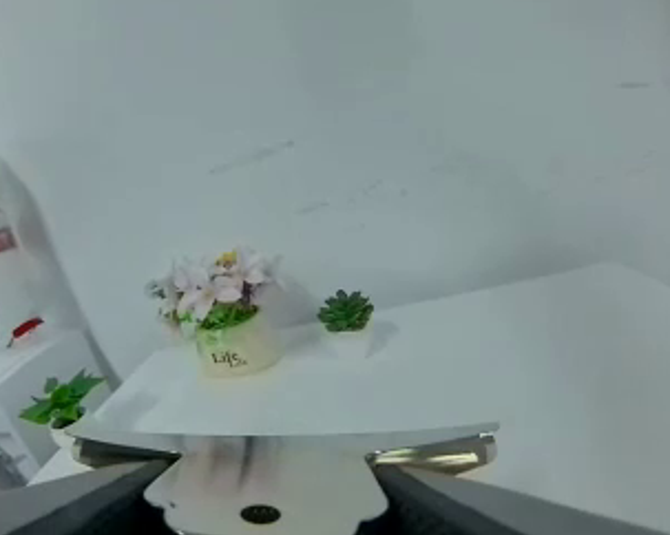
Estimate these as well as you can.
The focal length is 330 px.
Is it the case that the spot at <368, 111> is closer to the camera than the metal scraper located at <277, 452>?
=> nope
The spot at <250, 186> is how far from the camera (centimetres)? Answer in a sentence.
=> The camera is separated from the spot at <250, 186> by 58.1 centimetres.
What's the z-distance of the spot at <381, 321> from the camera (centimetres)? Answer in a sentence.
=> From the lens, the spot at <381, 321> is about 53.5 centimetres away.
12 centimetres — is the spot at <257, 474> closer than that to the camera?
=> yep
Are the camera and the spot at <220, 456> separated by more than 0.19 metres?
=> nope
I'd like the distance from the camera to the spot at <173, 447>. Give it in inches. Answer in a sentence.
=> The distance between the lens and the spot at <173, 447> is 3.8 inches.
